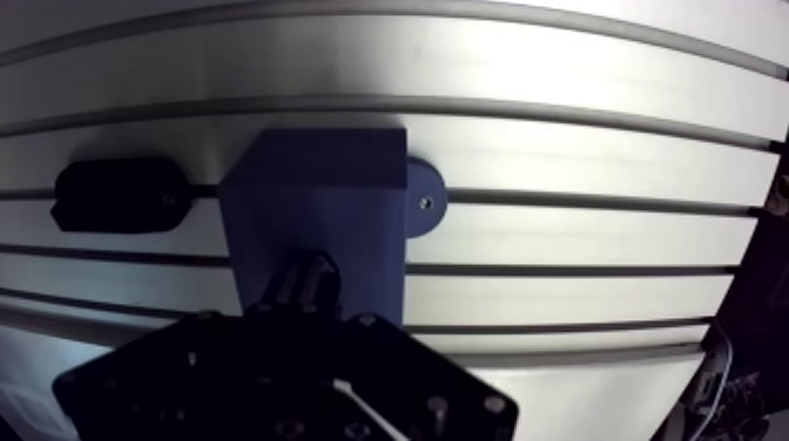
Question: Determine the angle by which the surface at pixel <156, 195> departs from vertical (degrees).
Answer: ~73 deg

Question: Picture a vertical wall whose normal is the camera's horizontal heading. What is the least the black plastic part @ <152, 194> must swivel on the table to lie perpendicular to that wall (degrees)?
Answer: ~90 deg

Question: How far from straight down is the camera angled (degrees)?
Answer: ~30 deg

